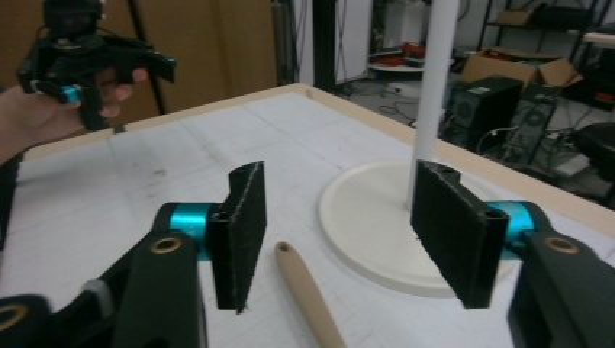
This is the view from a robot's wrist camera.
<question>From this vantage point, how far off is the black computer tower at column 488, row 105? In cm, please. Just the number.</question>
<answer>150.0</answer>
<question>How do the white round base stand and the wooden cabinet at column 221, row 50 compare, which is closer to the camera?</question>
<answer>white round base stand</answer>
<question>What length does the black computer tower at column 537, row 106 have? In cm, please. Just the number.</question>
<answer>40.3</answer>
